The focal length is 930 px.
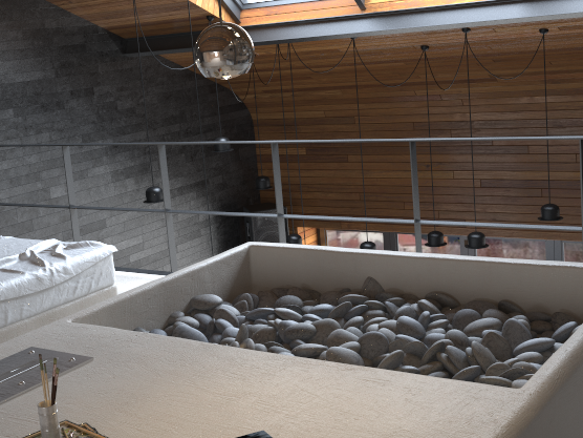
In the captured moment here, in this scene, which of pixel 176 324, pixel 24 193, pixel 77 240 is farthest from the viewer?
pixel 24 193

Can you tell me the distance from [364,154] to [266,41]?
2.66 meters

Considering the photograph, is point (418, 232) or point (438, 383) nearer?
point (438, 383)

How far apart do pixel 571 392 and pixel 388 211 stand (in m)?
8.00

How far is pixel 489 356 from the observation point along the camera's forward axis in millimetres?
3236

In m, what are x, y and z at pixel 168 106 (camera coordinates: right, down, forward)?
(-1.34, -1.22, 9.99)

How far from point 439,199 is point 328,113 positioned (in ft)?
5.27

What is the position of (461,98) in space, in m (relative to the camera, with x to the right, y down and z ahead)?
(1.76, -1.26, 9.85)

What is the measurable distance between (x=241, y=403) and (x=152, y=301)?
140 centimetres

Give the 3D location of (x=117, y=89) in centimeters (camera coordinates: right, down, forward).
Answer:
(-176, -131, 930)

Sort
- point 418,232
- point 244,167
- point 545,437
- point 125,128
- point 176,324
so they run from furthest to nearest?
point 244,167
point 125,128
point 418,232
point 176,324
point 545,437

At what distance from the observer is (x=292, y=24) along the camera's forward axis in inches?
329

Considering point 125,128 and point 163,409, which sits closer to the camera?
point 163,409

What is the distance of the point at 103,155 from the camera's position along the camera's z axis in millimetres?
9155

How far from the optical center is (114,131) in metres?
9.28

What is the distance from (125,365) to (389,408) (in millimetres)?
914

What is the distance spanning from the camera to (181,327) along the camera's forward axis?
3776 mm

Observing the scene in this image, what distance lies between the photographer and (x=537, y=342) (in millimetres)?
3329

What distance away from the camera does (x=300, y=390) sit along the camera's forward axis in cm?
267

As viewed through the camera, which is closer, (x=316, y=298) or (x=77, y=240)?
(x=316, y=298)

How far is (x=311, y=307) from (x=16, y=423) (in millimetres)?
1762

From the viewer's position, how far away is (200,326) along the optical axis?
3967 millimetres

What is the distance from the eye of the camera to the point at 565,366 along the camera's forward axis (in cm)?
274
